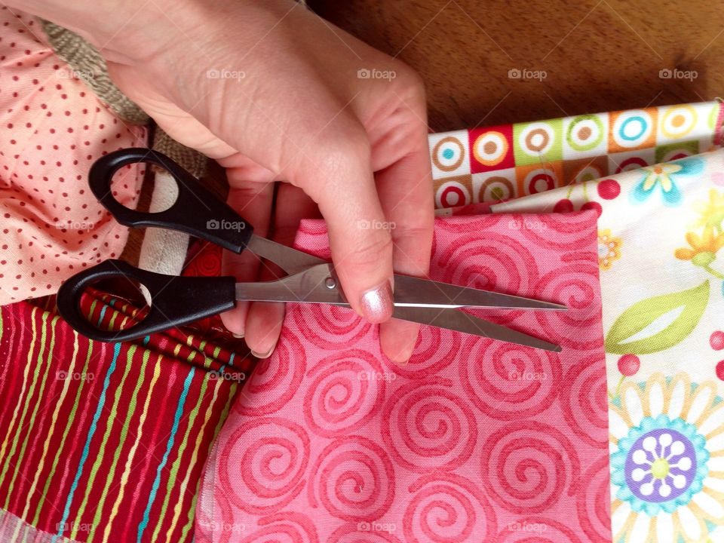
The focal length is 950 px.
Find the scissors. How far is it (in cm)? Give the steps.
Pixel: (287, 287)
Edge pixels: (72, 276), (559, 348)
Apparent size = sqrt((559 - 72)^2 + (348 - 276)^2) = 492 px
Physical size ≈ 16.9 cm
Distance = focal length * physical size / apparent size = 950 * 16.9 / 492 = 32.6 cm
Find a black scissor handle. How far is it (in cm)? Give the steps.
Pixel: (163, 300)
Edge pixels: (57, 303), (235, 297)
Apparent size = sqrt((235 - 57)^2 + (303 - 297)^2) = 178 px
Physical size ≈ 6.1 cm
Distance = focal length * physical size / apparent size = 950 * 6.1 / 178 = 32.6 cm
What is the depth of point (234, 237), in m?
0.333
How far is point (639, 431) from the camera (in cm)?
32.8
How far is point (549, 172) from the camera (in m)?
0.359
